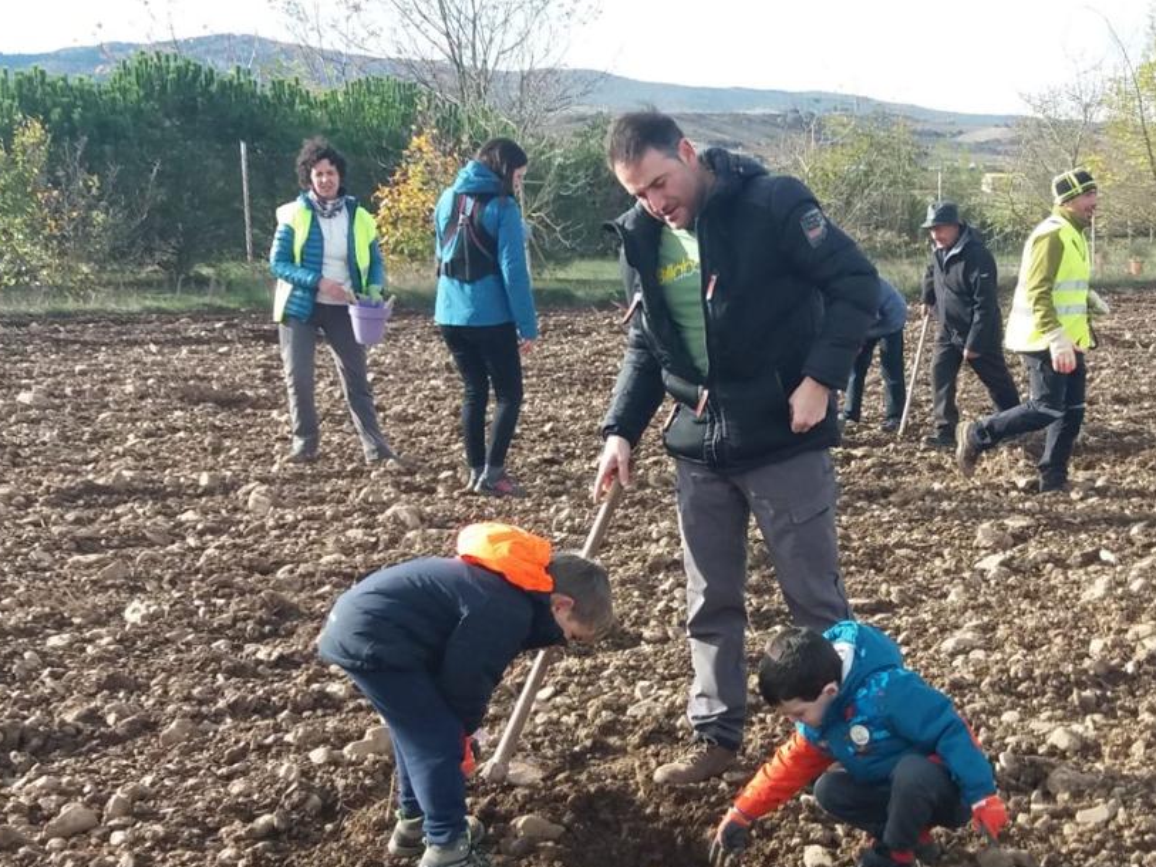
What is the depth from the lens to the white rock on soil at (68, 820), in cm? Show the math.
Edges: (44, 829), (98, 814)
Physical size across the view ≈ 16.5 cm
Size in the image = √((98 − 44)² + (829 − 814)²) = 56 px
Focal length ≈ 1490 px
Depth = focal length × physical size / size in the image = 1490 × 16.5 / 56 = 439.0 cm
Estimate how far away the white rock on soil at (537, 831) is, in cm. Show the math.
Edges: (511, 824), (562, 835)
Physical size across the view ≈ 15.0 cm
Size in the image = √((562 − 511)² + (835 − 824)²) = 52 px
Depth = focal length × physical size / size in the image = 1490 × 15.0 / 52 = 429.8 cm
